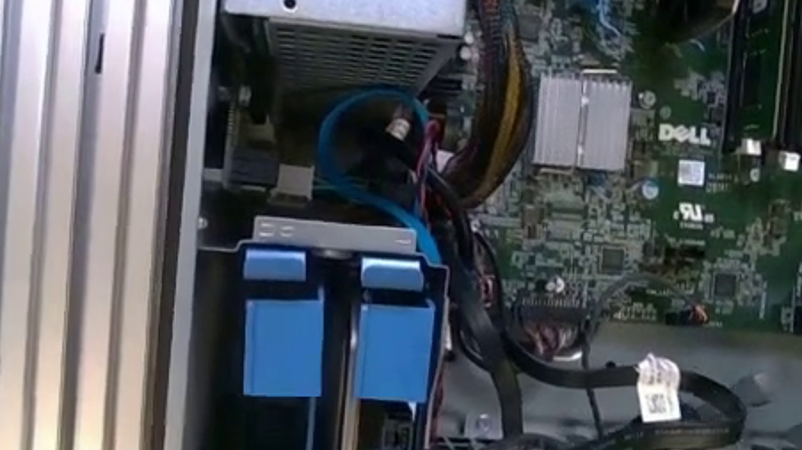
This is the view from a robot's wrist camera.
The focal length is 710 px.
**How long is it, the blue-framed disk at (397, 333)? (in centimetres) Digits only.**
4

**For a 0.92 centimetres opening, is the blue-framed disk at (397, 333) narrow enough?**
no

